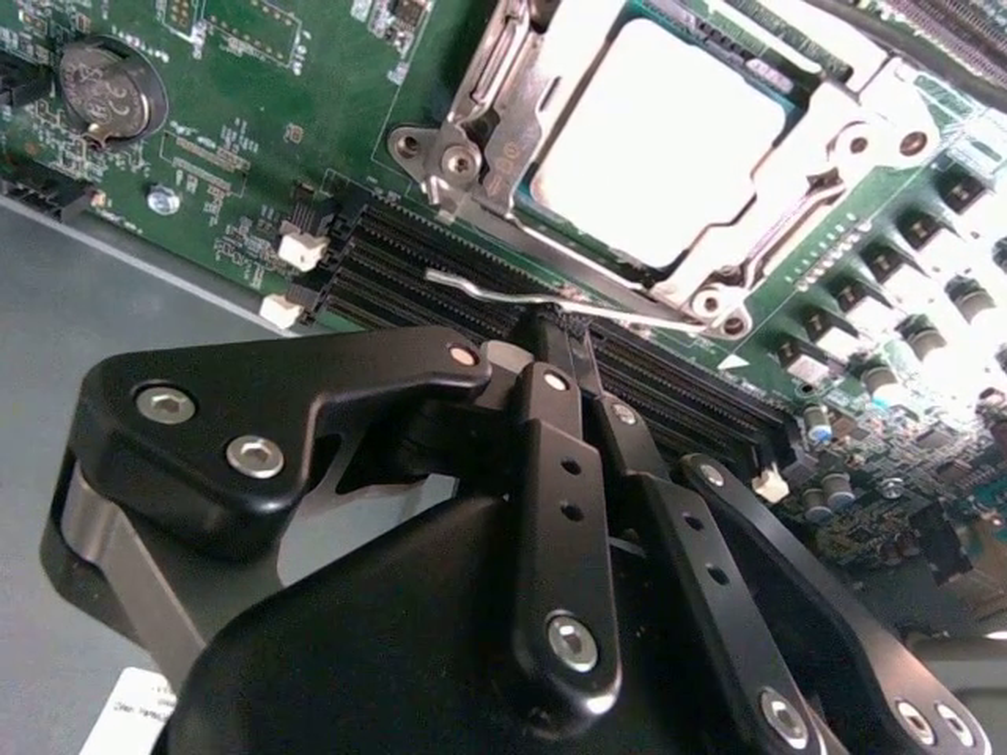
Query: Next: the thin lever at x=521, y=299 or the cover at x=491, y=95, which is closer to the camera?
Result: the cover
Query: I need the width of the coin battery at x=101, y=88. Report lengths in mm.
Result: 24 mm
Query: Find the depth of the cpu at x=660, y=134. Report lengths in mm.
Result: 128 mm
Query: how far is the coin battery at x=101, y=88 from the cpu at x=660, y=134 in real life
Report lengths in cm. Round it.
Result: 12 cm
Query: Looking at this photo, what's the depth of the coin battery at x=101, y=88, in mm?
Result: 139 mm
